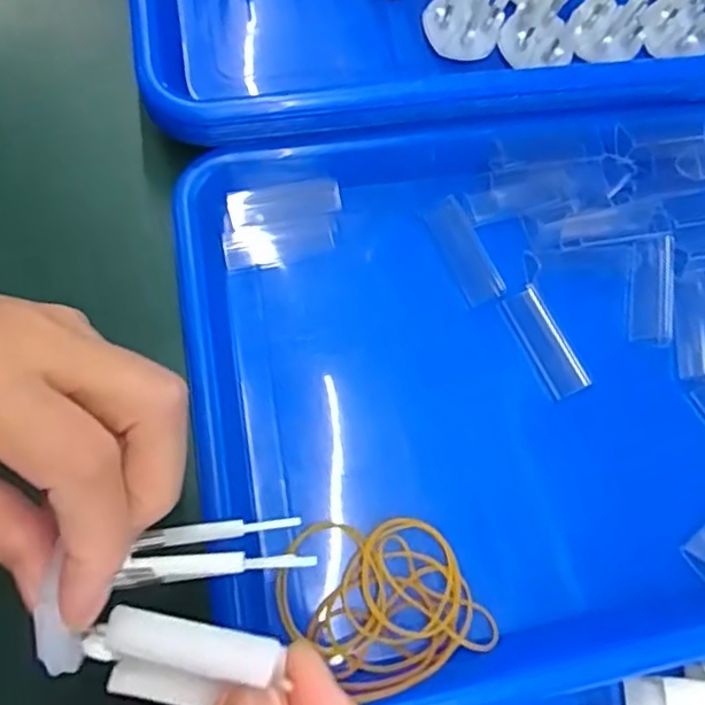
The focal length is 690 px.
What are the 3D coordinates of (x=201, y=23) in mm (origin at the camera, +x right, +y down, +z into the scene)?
(-77, -169, 331)

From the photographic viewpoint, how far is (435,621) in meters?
0.306

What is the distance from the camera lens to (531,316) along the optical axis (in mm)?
343

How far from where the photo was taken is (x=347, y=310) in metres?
0.337

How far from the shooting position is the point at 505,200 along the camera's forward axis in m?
0.344

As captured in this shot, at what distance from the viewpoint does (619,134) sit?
346 mm

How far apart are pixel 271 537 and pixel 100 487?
0.139 m

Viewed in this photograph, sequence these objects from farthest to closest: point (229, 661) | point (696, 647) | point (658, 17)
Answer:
point (658, 17)
point (696, 647)
point (229, 661)

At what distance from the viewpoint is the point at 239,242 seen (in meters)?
0.329

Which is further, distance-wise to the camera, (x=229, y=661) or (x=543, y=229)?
(x=543, y=229)

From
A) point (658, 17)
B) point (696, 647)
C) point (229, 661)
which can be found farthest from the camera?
point (658, 17)

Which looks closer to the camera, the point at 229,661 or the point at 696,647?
the point at 229,661

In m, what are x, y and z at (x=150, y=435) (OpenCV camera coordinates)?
(-0.056, 0.021, 0.197)

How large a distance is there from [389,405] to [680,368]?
0.146 metres

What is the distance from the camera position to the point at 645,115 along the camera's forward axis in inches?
13.88

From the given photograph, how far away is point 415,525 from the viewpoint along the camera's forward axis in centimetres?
31.7

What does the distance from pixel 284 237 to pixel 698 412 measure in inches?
8.63

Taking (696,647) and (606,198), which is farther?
(606,198)

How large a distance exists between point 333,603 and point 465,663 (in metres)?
0.057

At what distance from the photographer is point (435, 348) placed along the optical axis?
0.339 m

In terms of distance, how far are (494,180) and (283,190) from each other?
0.107 m

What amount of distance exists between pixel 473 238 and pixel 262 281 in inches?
4.21

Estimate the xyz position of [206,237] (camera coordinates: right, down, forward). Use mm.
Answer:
(-69, -57, 324)
